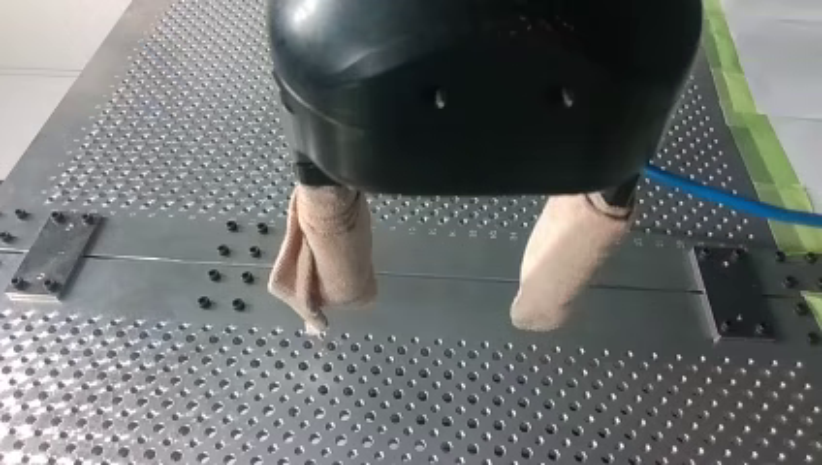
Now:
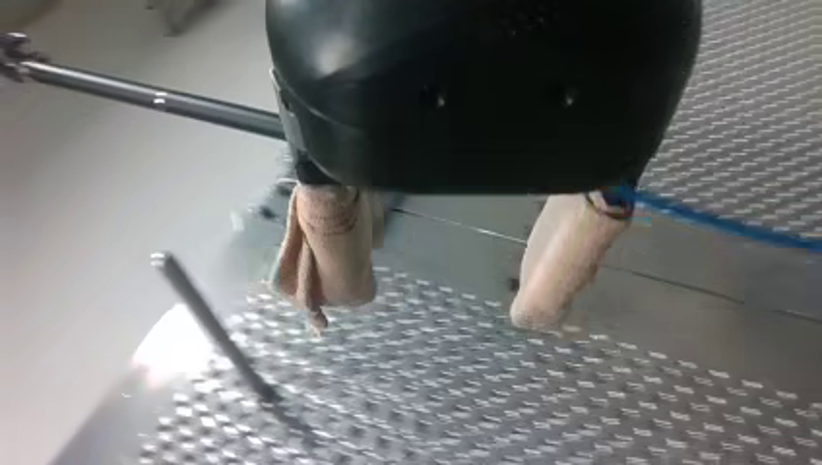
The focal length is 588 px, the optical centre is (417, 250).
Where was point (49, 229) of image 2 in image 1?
out of view
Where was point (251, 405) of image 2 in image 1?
out of view
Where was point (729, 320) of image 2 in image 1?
[381, 292]
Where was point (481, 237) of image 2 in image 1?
[173, 265]
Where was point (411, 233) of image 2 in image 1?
[104, 275]
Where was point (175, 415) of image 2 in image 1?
out of view
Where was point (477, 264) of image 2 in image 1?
[171, 291]
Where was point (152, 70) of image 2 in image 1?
out of view
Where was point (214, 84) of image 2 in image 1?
out of view
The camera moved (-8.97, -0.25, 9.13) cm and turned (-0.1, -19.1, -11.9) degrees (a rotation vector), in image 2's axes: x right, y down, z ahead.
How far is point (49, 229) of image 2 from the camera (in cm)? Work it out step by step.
Match in image 1: out of view, so can't triangulate
Depth by eye ≈ 154.4 cm
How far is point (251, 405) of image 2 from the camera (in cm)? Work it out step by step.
Match in image 1: out of view, so can't triangulate
Depth by eye ≈ 42.4 cm
